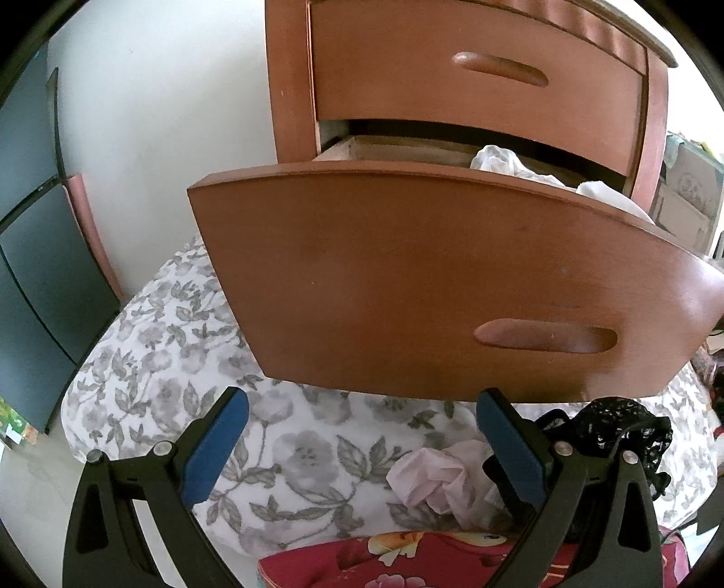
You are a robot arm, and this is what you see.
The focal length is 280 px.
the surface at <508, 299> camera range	3.8 in.
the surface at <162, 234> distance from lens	34.1 in.
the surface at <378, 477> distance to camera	8.9 in.
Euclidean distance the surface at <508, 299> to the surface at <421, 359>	1.7 in.
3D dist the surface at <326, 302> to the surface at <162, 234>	44.4 in.
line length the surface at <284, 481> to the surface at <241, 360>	6.6 in.
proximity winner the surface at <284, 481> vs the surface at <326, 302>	The surface at <326, 302>.
